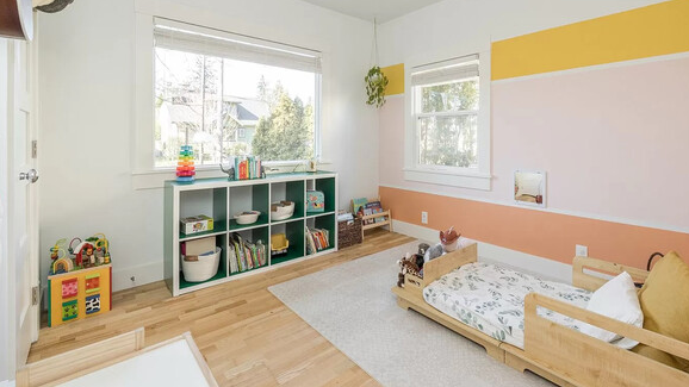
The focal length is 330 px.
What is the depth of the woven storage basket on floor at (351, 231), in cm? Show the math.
Opposite edges: (360, 218), (338, 249)
Real span: about 41.5 cm
Span in the image = sqrt((360 - 338)^2 + (249 - 218)^2) = 38 px
Depth = focal length * real span / span in the image = 330 * 41.5 / 38 = 360.4 cm
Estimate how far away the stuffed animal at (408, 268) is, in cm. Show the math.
Opposite edges: (402, 256), (402, 286)
Real span: about 22.1 cm
Span in the image = 286 - 256 = 30 px
Depth = focal length * real span / span in the image = 330 * 22.1 / 30 = 243.1 cm
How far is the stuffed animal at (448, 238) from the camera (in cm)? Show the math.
Opposite edges: (450, 227), (450, 251)
Real span: about 18.7 cm
Span in the image = 251 - 227 = 24 px
Depth = focal length * real span / span in the image = 330 * 18.7 / 24 = 257.1 cm
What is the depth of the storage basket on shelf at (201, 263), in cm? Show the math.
Opposite edges: (181, 263), (219, 263)
Real span: about 30.3 cm
Span in the image = 219 - 181 = 38 px
Depth = focal length * real span / span in the image = 330 * 30.3 / 38 = 263.1 cm
